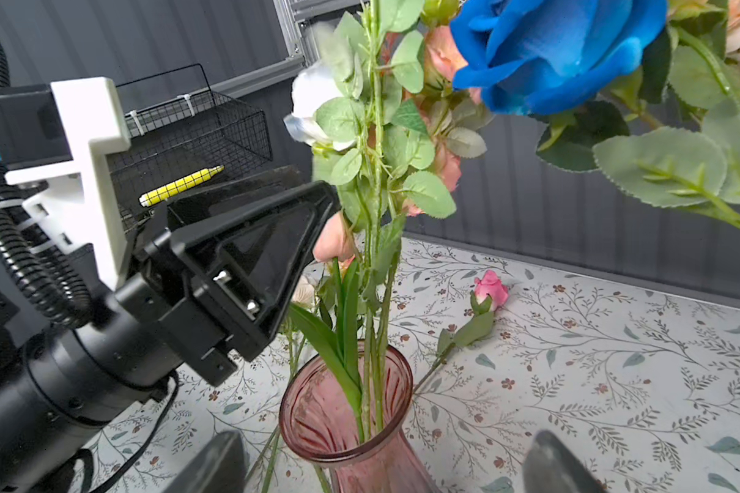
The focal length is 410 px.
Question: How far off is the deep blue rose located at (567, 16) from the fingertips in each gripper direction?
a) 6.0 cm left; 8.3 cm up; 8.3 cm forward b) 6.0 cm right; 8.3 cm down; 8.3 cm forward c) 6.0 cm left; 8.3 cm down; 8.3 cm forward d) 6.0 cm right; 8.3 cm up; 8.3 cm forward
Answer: d) 6.0 cm right; 8.3 cm up; 8.3 cm forward

